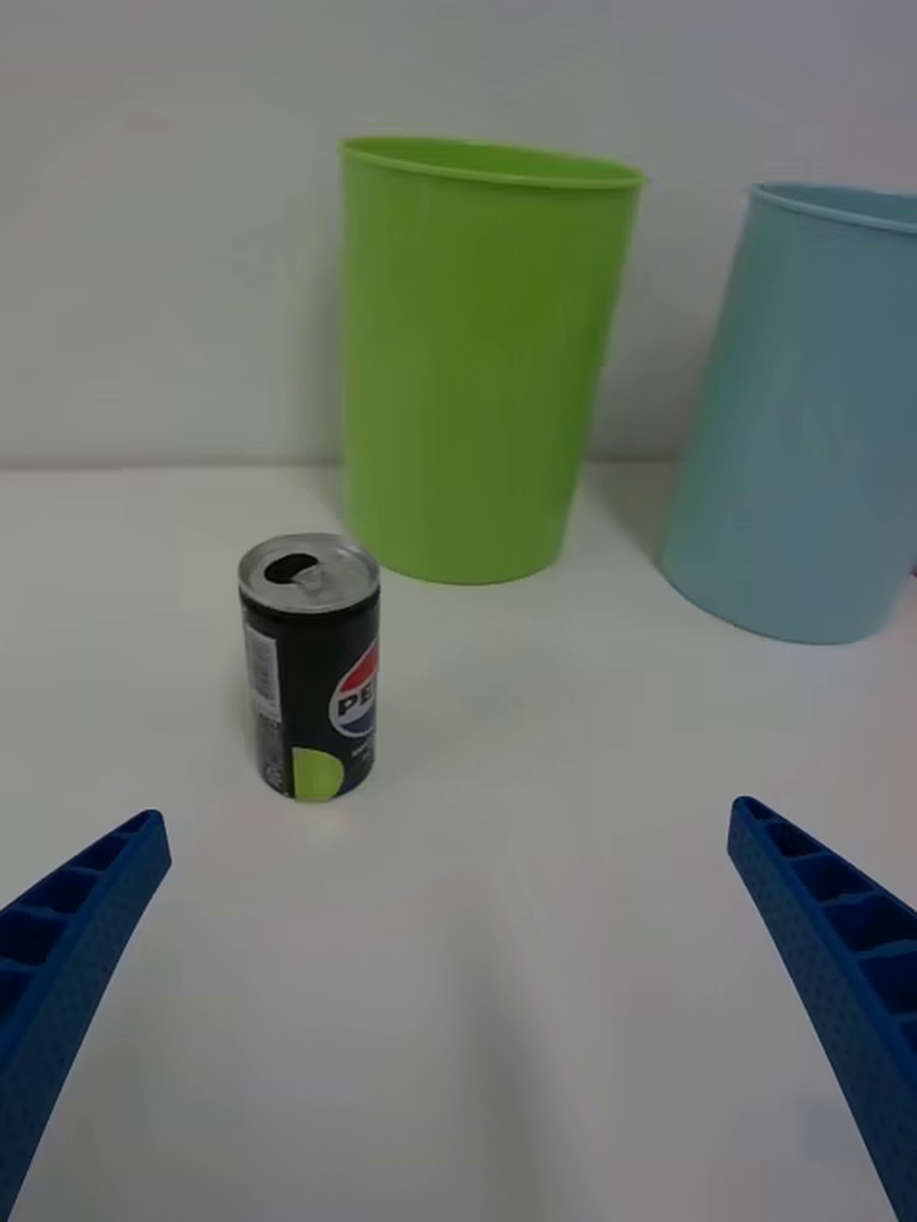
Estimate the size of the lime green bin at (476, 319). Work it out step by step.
Real size ≈ 26.5 cm
Opposite edges: (491, 146), (491, 581)
Apparent size = 581 − 146 = 435 px
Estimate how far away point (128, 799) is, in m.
0.310
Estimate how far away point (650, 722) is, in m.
0.376
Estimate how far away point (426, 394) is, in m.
0.398
